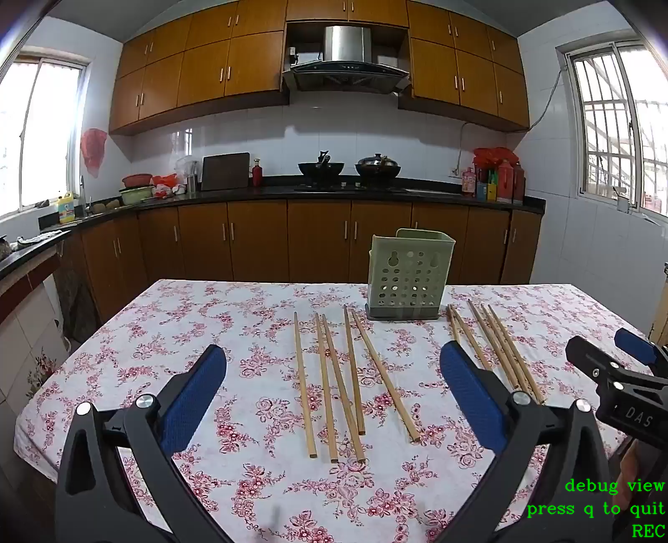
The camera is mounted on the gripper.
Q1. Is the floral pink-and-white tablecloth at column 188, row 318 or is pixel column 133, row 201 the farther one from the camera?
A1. pixel column 133, row 201

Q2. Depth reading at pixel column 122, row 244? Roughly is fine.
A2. ~4 feet

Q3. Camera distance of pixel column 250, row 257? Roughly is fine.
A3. ~5 feet

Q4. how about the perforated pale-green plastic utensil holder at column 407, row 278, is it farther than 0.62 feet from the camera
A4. yes

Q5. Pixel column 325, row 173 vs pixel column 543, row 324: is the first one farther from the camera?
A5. yes

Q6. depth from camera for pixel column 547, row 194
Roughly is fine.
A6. ~5 feet

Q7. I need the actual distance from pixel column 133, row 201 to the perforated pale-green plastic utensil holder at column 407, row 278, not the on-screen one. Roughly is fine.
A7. ~7 feet

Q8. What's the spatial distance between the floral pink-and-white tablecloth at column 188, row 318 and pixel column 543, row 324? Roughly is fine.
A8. ~2 feet

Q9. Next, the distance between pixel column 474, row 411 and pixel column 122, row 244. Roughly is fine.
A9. ~6 feet

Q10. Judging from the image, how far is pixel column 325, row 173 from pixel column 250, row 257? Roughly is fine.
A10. ~2 feet

